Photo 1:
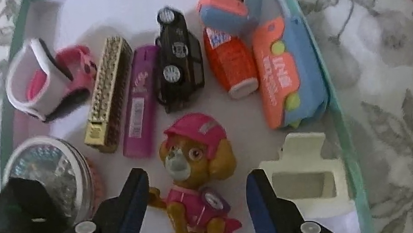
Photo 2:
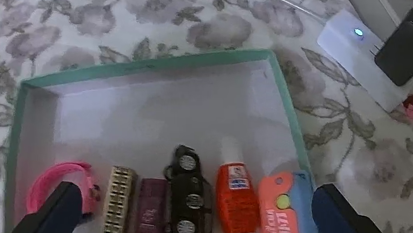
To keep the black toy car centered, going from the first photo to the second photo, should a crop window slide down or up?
Down

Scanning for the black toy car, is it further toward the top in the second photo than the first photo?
No

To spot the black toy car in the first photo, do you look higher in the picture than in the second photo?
Yes

